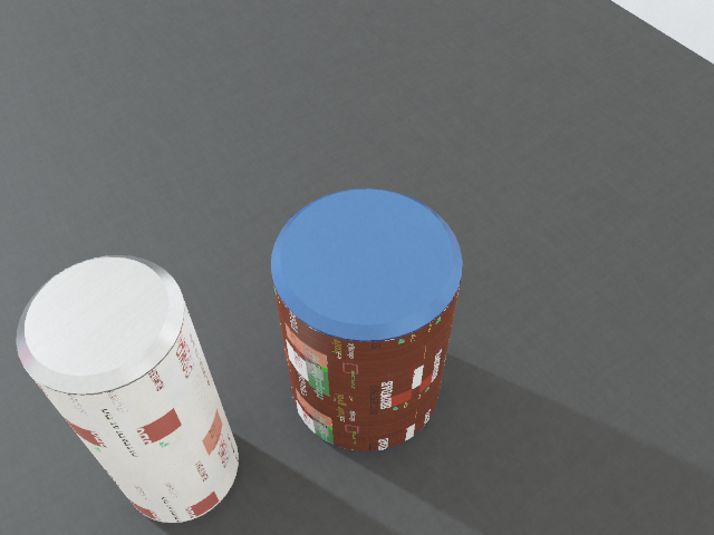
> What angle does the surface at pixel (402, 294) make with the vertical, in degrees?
about 90°
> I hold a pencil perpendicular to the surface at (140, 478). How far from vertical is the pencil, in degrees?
about 90°
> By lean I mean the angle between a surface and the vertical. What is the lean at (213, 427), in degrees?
about 0°
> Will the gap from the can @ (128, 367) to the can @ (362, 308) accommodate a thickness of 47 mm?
no
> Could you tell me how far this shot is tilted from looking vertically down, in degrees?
about 37°
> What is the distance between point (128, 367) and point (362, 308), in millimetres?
about 83 mm
